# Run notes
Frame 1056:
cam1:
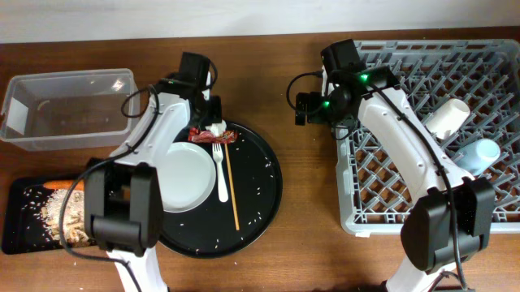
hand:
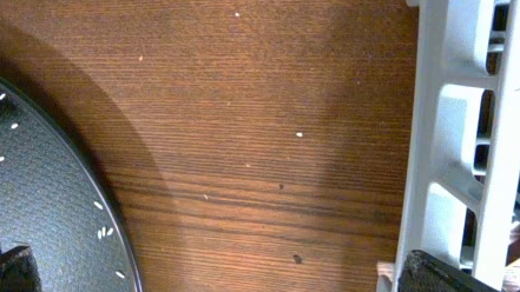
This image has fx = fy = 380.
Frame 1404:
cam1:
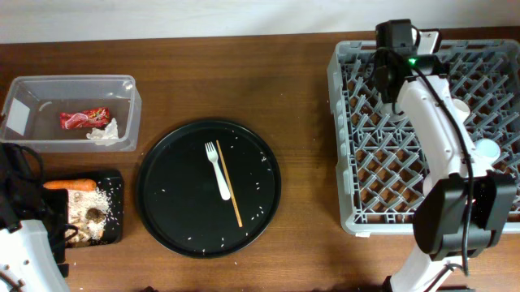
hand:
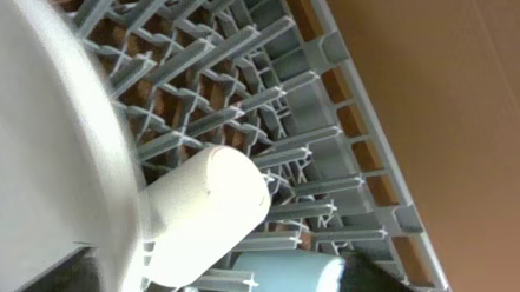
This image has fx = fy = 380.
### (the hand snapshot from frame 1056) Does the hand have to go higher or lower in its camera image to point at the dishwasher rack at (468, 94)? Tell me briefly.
Up, toward the dishwasher rack at (468, 94).

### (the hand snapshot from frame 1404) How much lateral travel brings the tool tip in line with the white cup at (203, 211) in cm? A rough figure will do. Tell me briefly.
Approximately 1cm to the left.

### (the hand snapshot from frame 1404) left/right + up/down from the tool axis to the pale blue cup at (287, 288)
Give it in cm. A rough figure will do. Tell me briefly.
Approximately 5cm to the right and 15cm down.

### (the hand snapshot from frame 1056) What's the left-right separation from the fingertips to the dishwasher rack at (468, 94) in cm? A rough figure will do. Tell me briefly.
Should be 10cm to the right.

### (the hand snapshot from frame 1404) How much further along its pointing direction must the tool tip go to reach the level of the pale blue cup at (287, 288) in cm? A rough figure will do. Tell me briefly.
14cm forward.

